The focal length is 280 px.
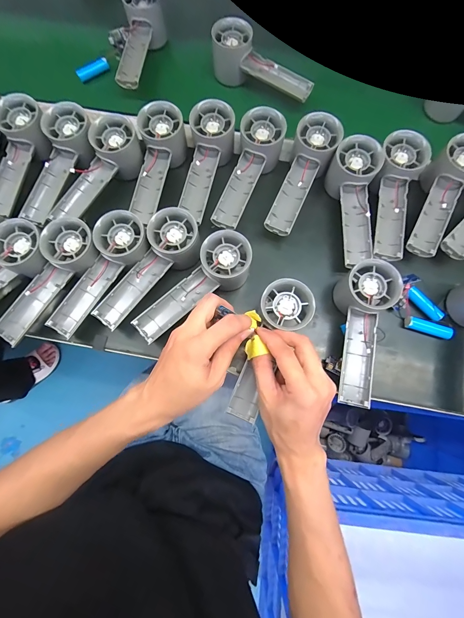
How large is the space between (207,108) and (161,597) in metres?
0.521

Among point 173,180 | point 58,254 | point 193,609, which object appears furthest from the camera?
point 173,180

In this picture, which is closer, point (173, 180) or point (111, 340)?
point (111, 340)

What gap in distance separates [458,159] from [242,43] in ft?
1.082

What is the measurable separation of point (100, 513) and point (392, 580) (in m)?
0.721

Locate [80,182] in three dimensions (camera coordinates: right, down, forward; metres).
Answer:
(-0.195, -0.163, 0.358)

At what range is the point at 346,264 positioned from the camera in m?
0.336

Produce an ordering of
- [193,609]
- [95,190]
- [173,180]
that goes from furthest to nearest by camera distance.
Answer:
[173,180] → [95,190] → [193,609]

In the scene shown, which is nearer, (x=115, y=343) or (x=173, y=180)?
(x=115, y=343)

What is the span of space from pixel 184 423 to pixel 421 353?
37.0 cm

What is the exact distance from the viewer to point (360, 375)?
0.309 m

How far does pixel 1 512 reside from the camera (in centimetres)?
25.9

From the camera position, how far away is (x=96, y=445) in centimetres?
26.8

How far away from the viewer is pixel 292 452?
0.268 m

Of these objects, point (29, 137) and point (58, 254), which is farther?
point (29, 137)

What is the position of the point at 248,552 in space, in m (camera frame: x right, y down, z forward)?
(0.022, 0.328, 0.375)

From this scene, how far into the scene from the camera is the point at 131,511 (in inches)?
12.54

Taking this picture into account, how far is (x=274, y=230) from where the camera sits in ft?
1.152

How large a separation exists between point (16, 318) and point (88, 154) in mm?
224

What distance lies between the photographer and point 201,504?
37.9 cm

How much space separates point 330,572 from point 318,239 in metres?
0.363

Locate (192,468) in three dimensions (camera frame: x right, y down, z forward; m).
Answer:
(-0.059, 0.235, 0.411)

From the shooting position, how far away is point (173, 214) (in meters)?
0.329
